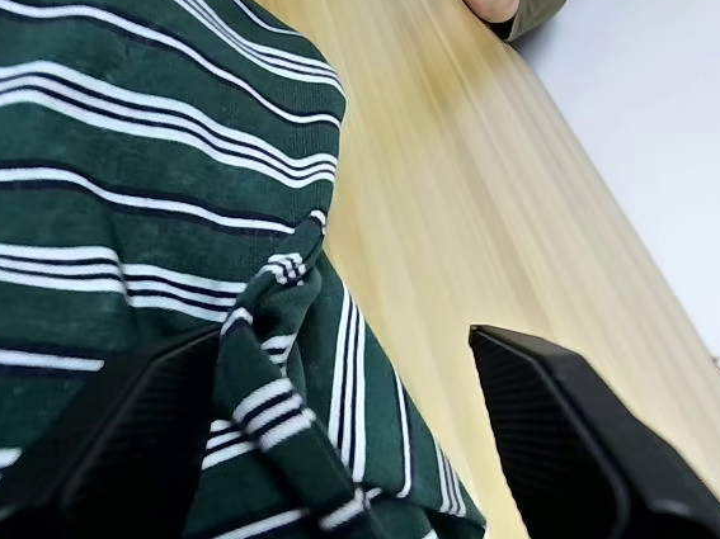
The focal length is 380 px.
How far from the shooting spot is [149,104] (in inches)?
4.72

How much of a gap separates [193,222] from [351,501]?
0.086 meters

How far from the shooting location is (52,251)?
83mm

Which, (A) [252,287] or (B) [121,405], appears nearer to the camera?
(B) [121,405]

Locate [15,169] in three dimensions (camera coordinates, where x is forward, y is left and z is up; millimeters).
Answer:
(85, 77, 22)

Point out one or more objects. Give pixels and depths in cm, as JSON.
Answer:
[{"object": "striped cloth", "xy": [262, 313], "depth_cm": 10.2}]

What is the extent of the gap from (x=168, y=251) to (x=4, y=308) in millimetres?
38

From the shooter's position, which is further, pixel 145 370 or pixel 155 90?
pixel 155 90

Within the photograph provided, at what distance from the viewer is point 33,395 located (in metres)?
0.069

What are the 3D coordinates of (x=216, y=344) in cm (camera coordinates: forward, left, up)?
(8.8, 3.3, -1.8)

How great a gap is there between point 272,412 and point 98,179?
7.5cm

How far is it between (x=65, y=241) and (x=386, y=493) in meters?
0.104

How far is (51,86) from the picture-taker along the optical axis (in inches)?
3.94

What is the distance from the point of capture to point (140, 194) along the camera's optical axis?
107mm

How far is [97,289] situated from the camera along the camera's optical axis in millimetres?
86

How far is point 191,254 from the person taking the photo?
0.109 metres

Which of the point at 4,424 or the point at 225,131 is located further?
the point at 225,131

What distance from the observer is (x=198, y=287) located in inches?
4.18
